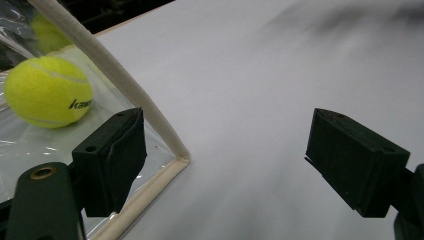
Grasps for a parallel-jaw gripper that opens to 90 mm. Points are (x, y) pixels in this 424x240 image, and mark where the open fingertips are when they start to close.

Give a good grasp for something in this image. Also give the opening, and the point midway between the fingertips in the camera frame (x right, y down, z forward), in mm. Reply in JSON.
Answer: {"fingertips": [[135, 170], [197, 116]], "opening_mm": 59, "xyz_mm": [-29, 14, 150]}

